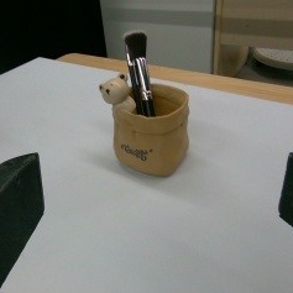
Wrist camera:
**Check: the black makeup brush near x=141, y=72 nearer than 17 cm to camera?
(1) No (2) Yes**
(1) No

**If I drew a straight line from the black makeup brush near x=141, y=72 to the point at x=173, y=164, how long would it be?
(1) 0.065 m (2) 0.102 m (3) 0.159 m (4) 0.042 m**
(2) 0.102 m

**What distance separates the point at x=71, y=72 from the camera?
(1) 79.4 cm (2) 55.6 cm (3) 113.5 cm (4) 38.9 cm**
(2) 55.6 cm

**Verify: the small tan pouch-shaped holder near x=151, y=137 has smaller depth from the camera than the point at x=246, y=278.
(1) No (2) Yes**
(1) No

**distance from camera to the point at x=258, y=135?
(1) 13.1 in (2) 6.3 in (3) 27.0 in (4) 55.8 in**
(1) 13.1 in

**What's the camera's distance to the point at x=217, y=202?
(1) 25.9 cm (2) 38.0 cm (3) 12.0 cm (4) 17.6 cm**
(1) 25.9 cm

